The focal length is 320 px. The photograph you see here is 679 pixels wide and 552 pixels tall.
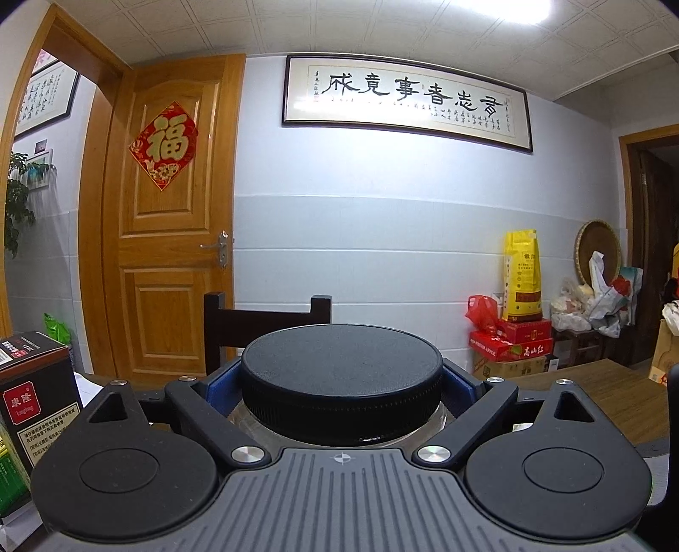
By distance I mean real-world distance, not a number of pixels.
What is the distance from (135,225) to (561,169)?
281.5 cm

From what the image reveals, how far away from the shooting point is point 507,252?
1.693 meters

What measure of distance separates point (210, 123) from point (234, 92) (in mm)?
221

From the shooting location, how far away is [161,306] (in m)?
1.559

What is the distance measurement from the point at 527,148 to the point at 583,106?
0.913 metres

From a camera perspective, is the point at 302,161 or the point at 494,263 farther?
the point at 494,263

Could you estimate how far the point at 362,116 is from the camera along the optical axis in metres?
1.641

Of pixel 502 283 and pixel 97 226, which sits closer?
pixel 97 226

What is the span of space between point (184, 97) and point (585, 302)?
2864 millimetres

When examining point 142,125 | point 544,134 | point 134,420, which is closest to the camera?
point 134,420

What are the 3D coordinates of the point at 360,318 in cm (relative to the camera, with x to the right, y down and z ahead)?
(10.9, 19.3, 179.5)

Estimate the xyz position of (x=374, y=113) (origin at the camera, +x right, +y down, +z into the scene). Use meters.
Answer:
(0.192, -0.987, 1.643)

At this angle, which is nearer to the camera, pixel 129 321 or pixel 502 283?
pixel 129 321

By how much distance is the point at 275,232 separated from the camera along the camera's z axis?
5.533 feet

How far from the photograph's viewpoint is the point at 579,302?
1773 millimetres

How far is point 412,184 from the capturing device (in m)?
1.717

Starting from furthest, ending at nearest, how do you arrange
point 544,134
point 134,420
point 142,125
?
point 544,134 > point 142,125 > point 134,420

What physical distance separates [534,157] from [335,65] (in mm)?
1446

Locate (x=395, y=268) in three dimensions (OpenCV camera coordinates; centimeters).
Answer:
(30.7, -8.8, 177.1)

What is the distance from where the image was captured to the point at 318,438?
3.79 inches

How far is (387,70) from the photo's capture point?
5.264ft

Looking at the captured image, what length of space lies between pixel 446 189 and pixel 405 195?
0.259 meters

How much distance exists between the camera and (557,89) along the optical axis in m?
1.528
